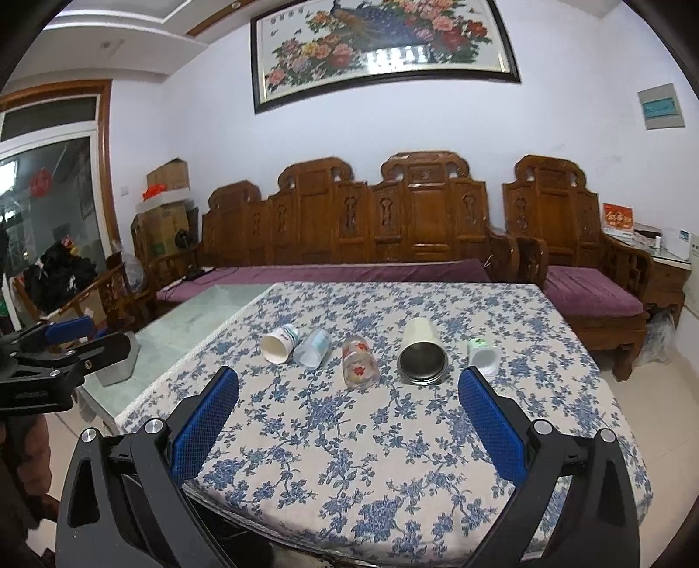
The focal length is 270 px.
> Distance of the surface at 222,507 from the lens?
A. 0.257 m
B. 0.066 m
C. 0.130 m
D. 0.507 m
A
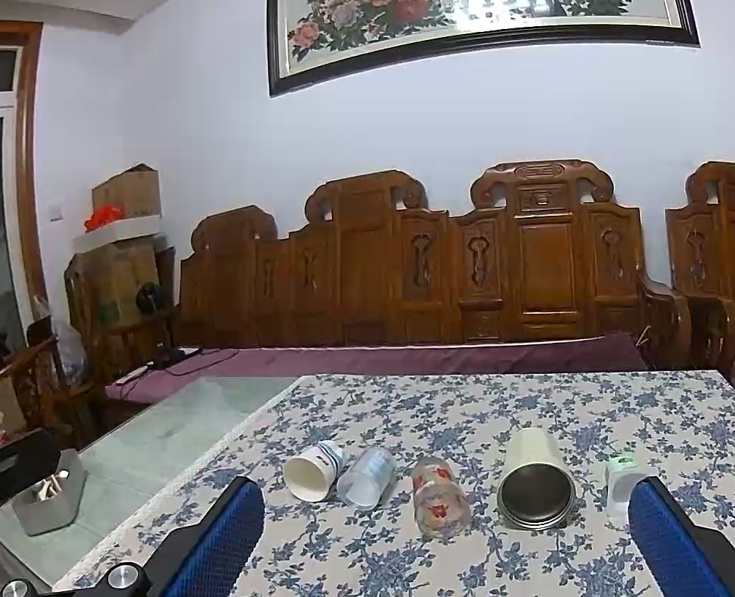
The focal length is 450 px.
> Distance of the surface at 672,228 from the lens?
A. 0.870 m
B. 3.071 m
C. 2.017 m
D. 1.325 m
D
